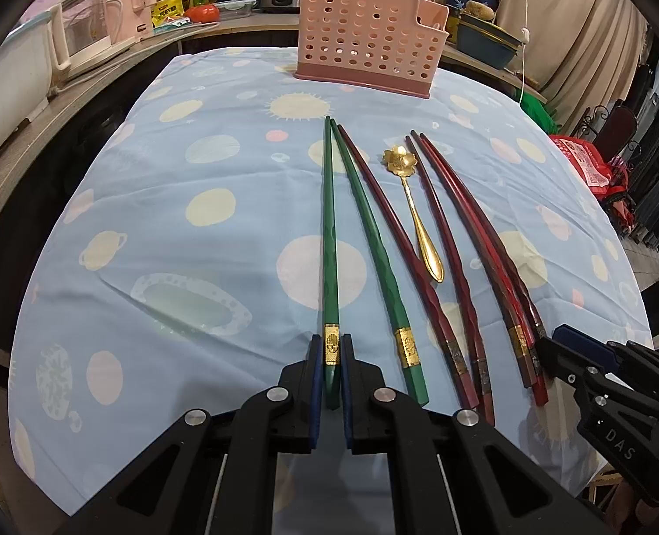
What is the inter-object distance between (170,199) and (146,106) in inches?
8.85

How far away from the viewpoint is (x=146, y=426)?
91 mm

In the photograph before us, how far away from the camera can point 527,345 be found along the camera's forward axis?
0.128 meters

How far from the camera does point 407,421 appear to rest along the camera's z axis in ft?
0.203

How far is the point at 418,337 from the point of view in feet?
0.427

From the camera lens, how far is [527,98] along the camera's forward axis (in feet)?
2.106

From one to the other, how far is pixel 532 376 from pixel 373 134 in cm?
22.8

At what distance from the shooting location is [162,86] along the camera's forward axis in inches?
10.99

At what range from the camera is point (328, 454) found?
0.098 meters

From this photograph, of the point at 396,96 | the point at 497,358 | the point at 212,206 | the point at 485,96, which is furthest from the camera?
the point at 485,96

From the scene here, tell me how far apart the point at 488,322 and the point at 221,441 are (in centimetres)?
14.9

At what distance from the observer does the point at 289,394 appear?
7.4 centimetres

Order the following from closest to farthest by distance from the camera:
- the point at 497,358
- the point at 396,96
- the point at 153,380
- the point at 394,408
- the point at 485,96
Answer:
the point at 394,408, the point at 153,380, the point at 497,358, the point at 396,96, the point at 485,96

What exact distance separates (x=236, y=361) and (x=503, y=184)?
0.860 ft

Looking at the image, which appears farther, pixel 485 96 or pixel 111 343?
pixel 485 96

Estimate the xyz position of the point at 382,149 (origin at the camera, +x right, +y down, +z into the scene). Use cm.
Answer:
(4.5, -10.0, 21.0)

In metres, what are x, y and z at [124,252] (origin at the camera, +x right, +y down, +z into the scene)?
(-0.133, -0.011, 0.138)

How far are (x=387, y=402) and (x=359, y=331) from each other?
0.059 meters

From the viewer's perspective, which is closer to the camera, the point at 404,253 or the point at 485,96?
the point at 404,253

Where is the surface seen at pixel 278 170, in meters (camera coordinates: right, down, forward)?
(-0.037, -0.070, 0.183)

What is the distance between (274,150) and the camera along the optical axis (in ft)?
0.644

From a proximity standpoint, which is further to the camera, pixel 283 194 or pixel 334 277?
pixel 283 194

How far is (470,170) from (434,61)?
17.9 cm
